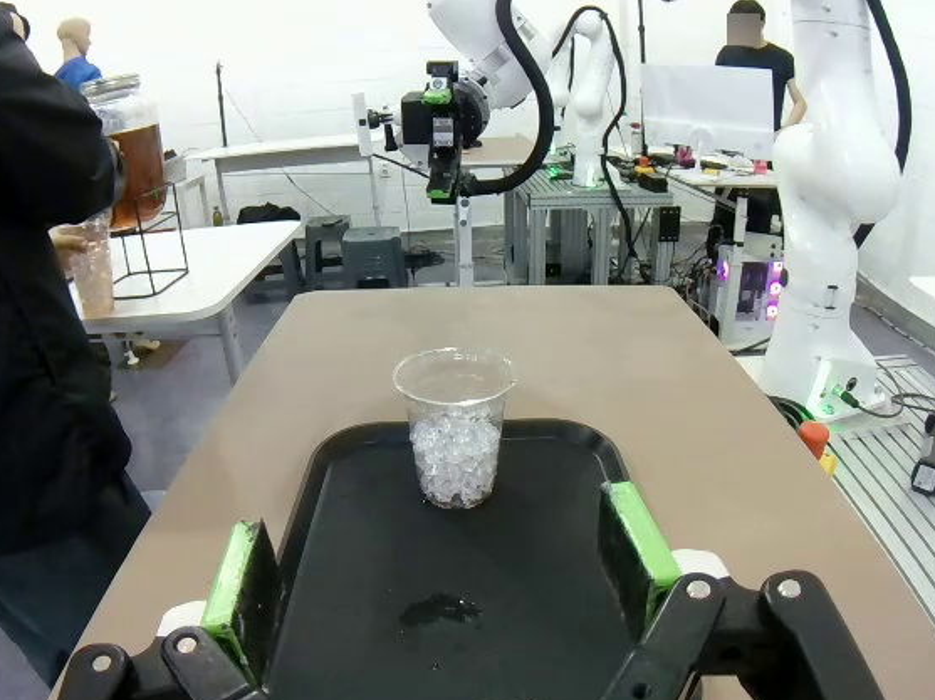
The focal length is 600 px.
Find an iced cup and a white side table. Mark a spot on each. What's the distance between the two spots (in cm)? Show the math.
Iced cup: at (455, 430), depth ≈ 42.2 cm
White side table: at (202, 262), depth ≈ 109.2 cm
Difference across the image ≈ 50.6 cm
Depth difference = 109.2 − 42.2 = 67.0 cm
Straight-line distance = √(difference across the image² + depth difference²) = √(50.6² + 67.0²) = 84.0 cm
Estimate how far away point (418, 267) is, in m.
3.61
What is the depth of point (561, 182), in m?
2.47
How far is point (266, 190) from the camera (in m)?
3.77
